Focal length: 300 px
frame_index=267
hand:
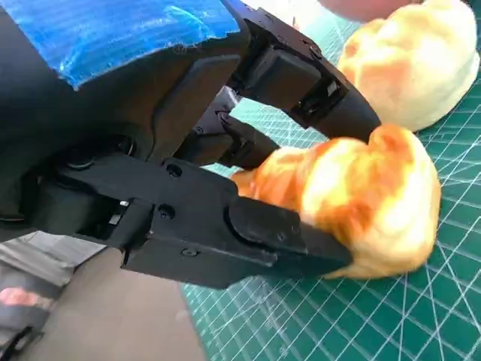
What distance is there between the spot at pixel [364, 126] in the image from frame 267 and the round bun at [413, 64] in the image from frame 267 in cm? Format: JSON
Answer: {"value_cm": 4.1}
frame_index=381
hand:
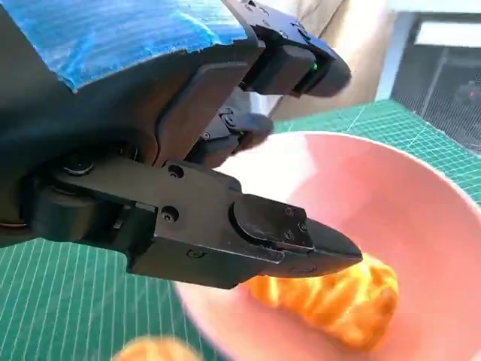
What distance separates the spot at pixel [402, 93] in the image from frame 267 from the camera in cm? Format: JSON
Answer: {"value_cm": 14.2}
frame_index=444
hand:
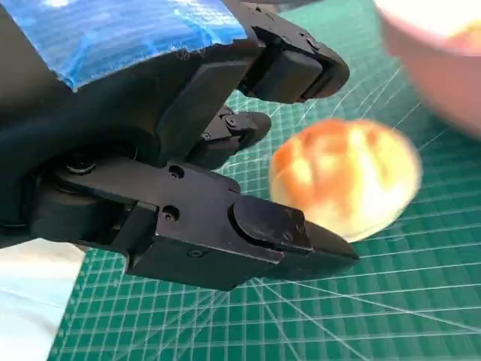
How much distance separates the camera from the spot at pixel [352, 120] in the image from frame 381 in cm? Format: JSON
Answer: {"value_cm": 45.3}
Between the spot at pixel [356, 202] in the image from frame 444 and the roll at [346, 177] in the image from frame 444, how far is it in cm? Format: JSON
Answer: {"value_cm": 1.3}
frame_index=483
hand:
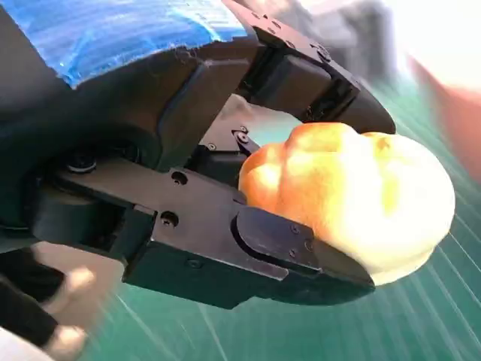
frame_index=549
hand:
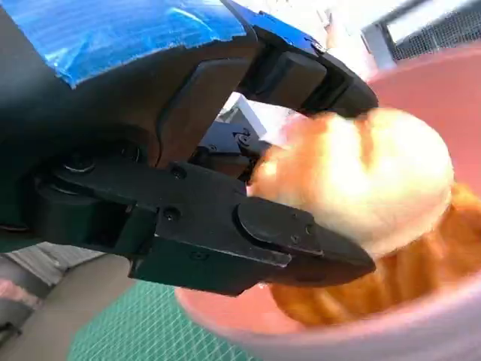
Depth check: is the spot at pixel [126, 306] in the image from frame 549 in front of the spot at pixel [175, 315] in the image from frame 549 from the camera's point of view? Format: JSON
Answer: {"value": false}
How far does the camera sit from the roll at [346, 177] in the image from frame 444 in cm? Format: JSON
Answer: {"value_cm": 14.4}
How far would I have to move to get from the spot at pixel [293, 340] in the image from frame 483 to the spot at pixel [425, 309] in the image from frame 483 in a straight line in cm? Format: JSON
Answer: {"value_cm": 6.9}
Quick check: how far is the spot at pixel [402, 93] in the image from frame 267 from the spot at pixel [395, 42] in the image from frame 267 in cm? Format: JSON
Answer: {"value_cm": 2.5}
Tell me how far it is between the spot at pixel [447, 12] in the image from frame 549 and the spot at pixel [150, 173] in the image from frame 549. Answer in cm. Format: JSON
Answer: {"value_cm": 90.1}
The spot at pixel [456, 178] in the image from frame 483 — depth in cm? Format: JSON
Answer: {"value_cm": 22.5}
